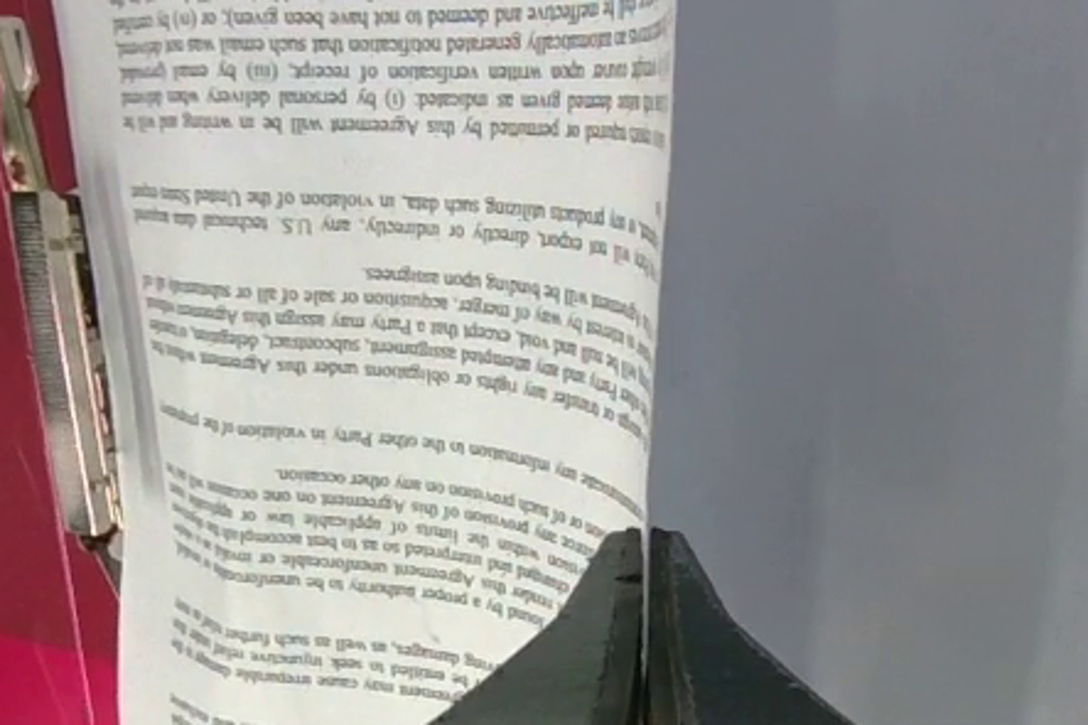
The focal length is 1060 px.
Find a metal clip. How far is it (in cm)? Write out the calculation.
Pixel: (42, 212)
Opposite edges: (15, 18), (97, 545)
Apparent span = sqrt((97 - 15)**2 + (545 - 18)**2) = 533 px
True span ~ 10.8 cm
Distance = focal length * true span / apparent span = 1060 * 10.8 / 533 = 21.5 cm
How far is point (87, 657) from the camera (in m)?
0.27
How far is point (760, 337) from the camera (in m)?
0.16
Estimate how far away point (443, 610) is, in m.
0.20
